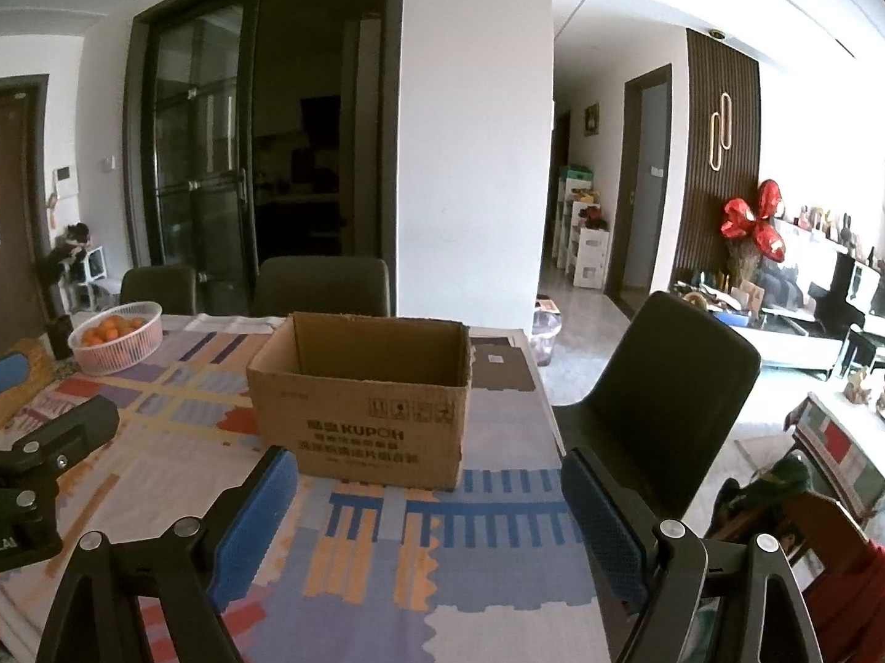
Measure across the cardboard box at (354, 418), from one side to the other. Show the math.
Real size ≈ 20.2 cm
Edges: (349, 479), (363, 317)
Size in the image = √((363 − 349)² + (479 − 317)²) = 163 px
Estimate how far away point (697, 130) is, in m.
1.68
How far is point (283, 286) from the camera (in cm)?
94.1
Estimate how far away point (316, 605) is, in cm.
27.3
